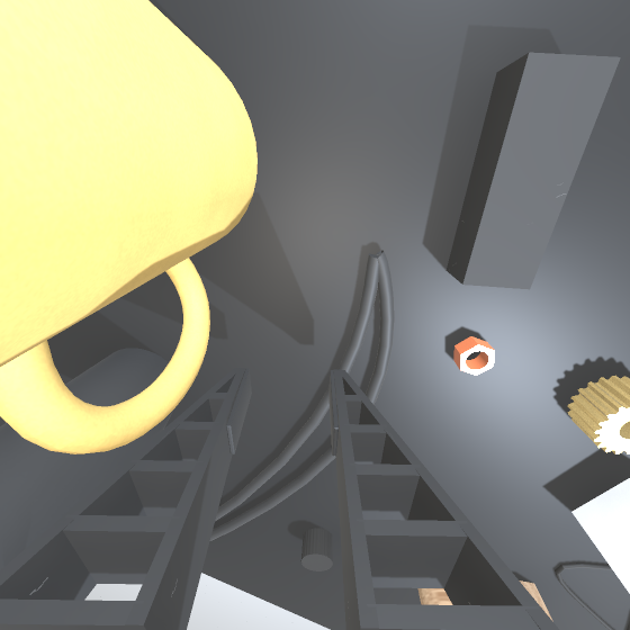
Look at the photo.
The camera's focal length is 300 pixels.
**Question:** Measure the nut at x=476, y=362 to the block at x=527, y=164, straight line. Give it in inches.
**Answer:** Around 3.6 inches.

**Question:** What's the camera depth reading for the surface at x=555, y=332, in inches?
**Answer:** Around 5.8 inches.

**Question:** the mug at x=107, y=198 vs the nut at x=476, y=362, which is further away
**Answer:** The nut.

**Question:** Which is farther out, the block at x=527, y=164 or the gear at x=604, y=413?
**Answer:** The gear.

**Question:** Could you estimate how far the surface at x=225, y=239 is from the camera, in inches?
**Answer:** Around 5.3 inches.

**Question:** Give me the range from the camera to the surface at x=186, y=18. Give it in inches.
**Answer:** Around 4.1 inches.

